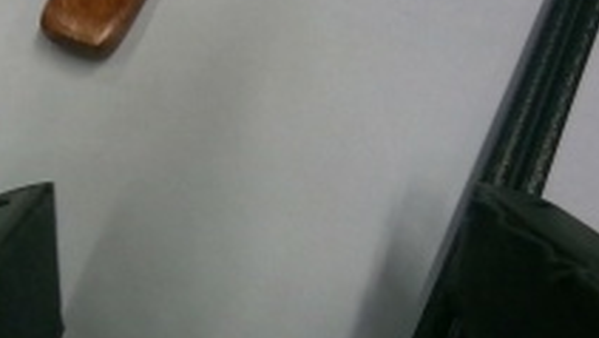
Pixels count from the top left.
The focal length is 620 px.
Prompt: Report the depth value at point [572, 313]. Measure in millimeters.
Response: 74 millimeters

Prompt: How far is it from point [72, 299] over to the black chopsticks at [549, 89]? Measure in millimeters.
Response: 103 millimeters

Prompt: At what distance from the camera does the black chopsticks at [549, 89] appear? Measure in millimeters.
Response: 135 millimeters

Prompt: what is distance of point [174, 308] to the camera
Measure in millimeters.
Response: 107 millimeters

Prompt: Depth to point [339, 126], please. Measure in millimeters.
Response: 125 millimeters

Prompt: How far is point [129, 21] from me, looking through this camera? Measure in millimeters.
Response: 122 millimeters

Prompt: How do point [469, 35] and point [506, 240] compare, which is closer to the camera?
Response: Point [506, 240]

